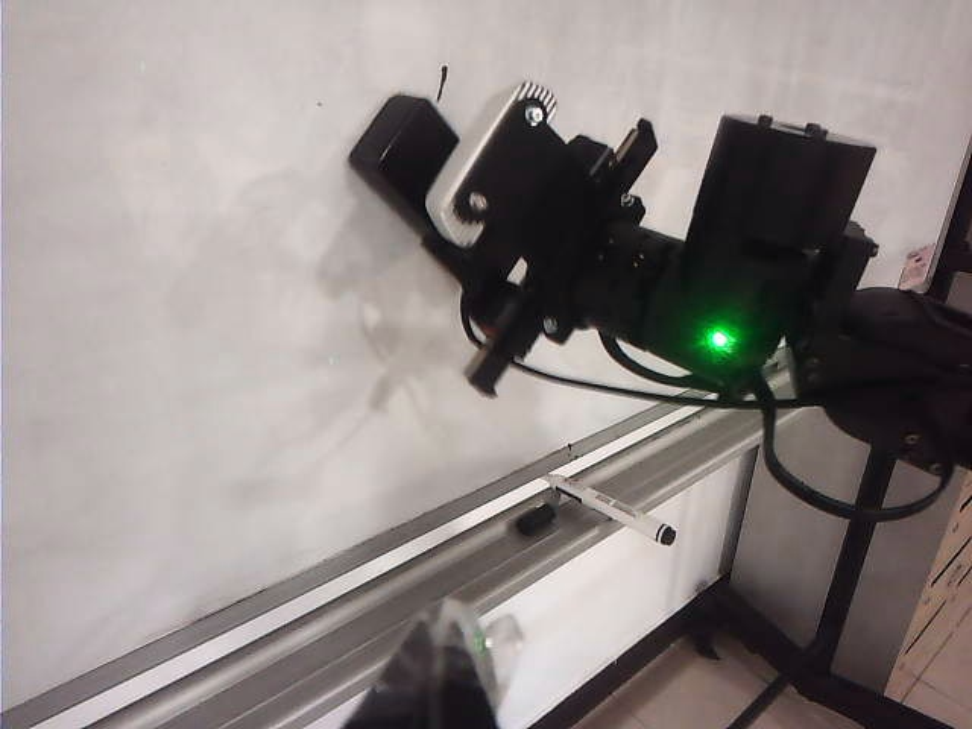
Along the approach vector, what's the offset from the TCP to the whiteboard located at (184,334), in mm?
Around 244 mm to go.

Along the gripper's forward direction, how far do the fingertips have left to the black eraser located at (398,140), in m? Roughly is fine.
The black eraser located at (398,140): 0.30 m.

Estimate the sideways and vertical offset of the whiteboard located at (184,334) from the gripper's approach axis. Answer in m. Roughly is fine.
Shift 0.15 m to the left and 0.07 m down.

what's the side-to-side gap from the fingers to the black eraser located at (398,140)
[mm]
Maybe 45 mm to the left.

